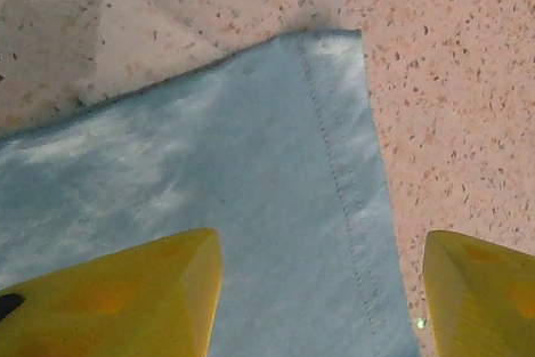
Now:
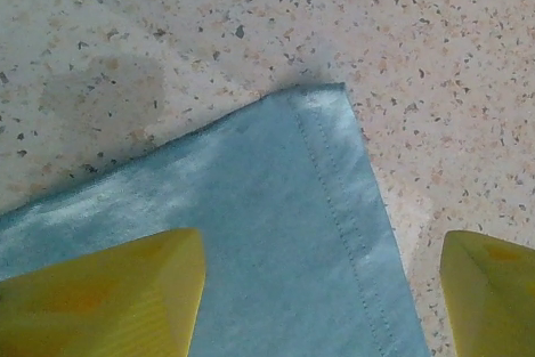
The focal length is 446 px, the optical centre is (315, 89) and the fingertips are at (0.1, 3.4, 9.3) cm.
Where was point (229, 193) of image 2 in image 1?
[230, 139]
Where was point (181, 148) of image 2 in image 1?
[183, 87]
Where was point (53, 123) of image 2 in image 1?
[36, 46]
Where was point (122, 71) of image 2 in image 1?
out of view
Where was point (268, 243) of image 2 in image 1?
[266, 194]
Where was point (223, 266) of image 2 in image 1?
[219, 216]
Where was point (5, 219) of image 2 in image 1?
out of view
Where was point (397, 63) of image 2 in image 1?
[404, 16]
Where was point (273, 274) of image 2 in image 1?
[268, 226]
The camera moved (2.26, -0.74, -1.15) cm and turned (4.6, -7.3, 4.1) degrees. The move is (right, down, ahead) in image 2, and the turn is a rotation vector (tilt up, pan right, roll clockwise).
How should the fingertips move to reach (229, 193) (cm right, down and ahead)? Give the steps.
Match in image 1: (230, 139)
Lens distortion: small
Without the rotation = (230, 139) rotated by (-4.6, 7.3, -4.1) degrees = (292, 179)
Parallax in x = 292 - 229 = 63 px
Pixels from centre = 292 - 315 = -23 px
Depth = (focal length × move right - pixels from centre × move ahead) / parallax = (446 × 2.26 - (-23) × (-1.15)) / 63 = (1007.96 - 26.45) / 63 = 981.51 / 63 = 15.6 cm
Right of the camera = (x - centre x) × depth / focal length = (229 - 315) × 15.6 / 446 = -3.0 cm
Down from the camera = (y - centre y) × depth / focal length = (193 - 89) × 15.6 / 446 = 3.6 cm
Offset = (right, down, depth) - fingertips = (-3.0, 3.6, 15.6) - (0.1, 3.4, 9.3) = (-3.1, 0.2, 6.3) cm
Would the fingertips close on that exact spot? no
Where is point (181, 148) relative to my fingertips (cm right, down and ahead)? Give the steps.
Match in image 1: (183, 87)
Lens distortion: small
Without the rotation = (183, 87) rotated by (-4.6, 7.3, -4.1) degrees = (244, 130)
Parallax in x = 244 - 181 = 63 px
Pixels from centre = 244 - 315 = -71 px
Depth = (focal length × move right - pixels from centre × move ahead) / parallax = (446 × 2.26 - (-71) × (-1.15)) / 63 = (1007.96 - 81.65) / 63 = 926.31 / 63 = 14.7 cm
Right of the camera = (x - centre x) × depth / focal length = (181 - 315) × 14.7 / 446 = -4.4 cm
Down from the camera = (y - centre y) × depth / focal length = (148 - 89) × 14.7 / 446 = 1.9 cm
Offset = (right, down, depth) - fingertips = (-4.4, 1.9, 14.7) - (0.1, 3.4, 9.3) = (-4.5, -1.5, 5.4) cm
Would the fingertips close on that exact spot? no
